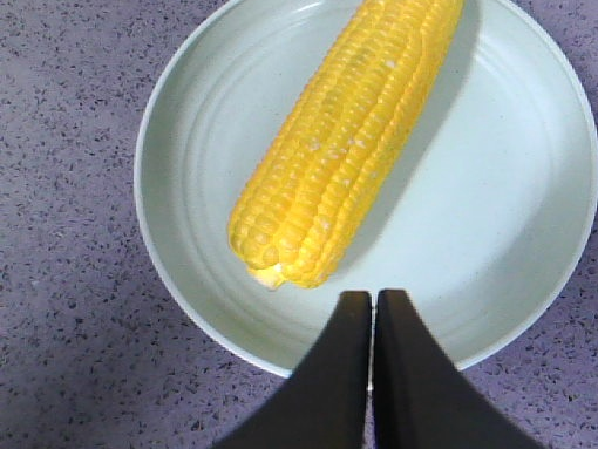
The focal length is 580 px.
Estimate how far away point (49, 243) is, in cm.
26.5
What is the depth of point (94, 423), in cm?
24.0
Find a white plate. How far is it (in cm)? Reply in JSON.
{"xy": [477, 224], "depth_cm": 25.7}
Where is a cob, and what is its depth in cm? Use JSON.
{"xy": [303, 205], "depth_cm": 21.3}
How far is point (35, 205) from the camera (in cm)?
27.1
